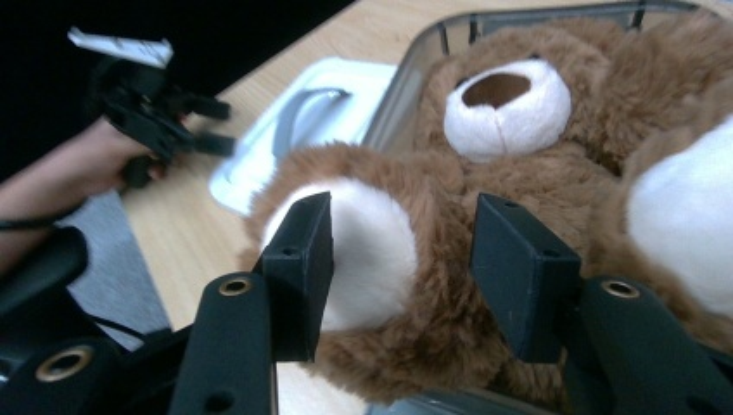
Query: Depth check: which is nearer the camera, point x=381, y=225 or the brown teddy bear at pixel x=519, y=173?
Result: point x=381, y=225
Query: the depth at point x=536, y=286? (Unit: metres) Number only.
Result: 0.071
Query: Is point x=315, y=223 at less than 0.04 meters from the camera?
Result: No.
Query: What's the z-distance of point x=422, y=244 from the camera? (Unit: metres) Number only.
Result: 0.128
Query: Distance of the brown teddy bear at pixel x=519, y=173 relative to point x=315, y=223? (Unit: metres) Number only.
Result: 0.134
